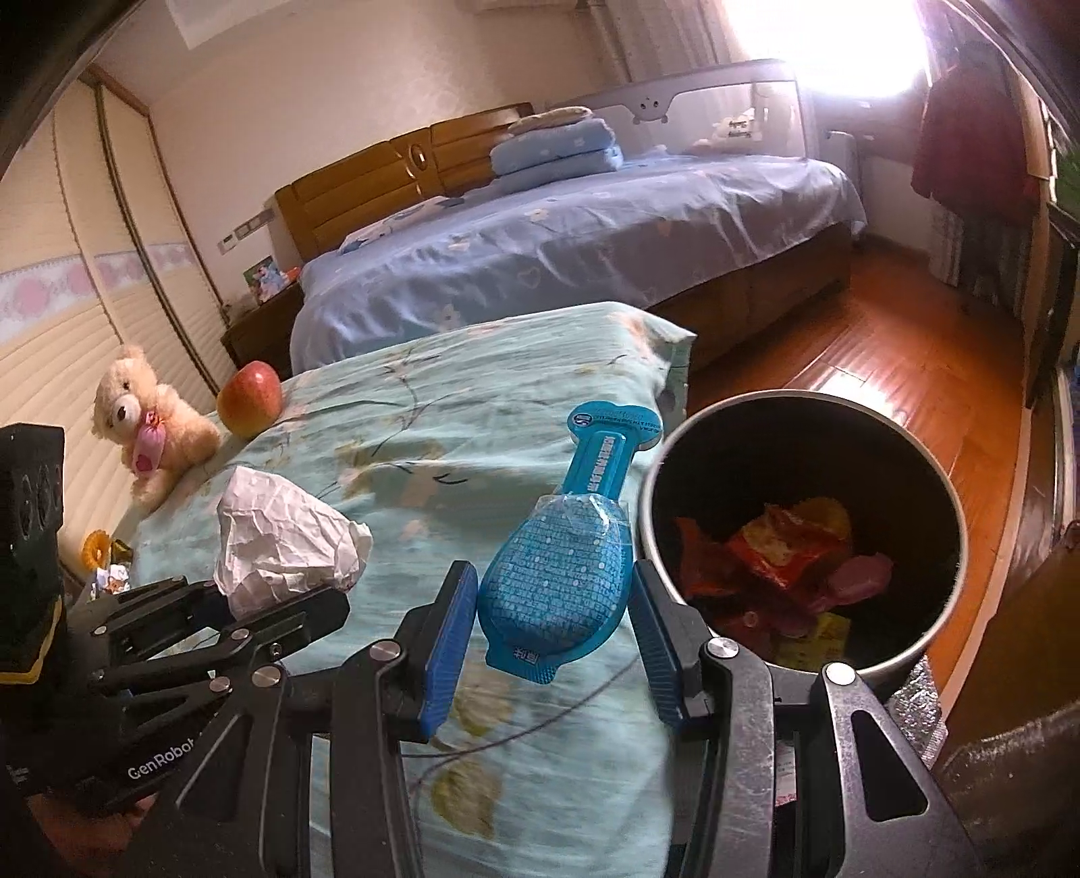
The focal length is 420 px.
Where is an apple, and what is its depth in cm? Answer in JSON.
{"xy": [250, 398], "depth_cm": 38.4}
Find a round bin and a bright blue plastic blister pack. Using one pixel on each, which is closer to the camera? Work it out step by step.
Round bin: pixel (802, 412), depth ~ 25.6 cm
Bright blue plastic blister pack: pixel (561, 573), depth ~ 11.2 cm
Depths: 11.2 < 25.6
Closer to the camera: bright blue plastic blister pack
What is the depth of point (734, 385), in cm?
99.7
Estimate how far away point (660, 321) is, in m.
0.403
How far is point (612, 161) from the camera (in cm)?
139.7
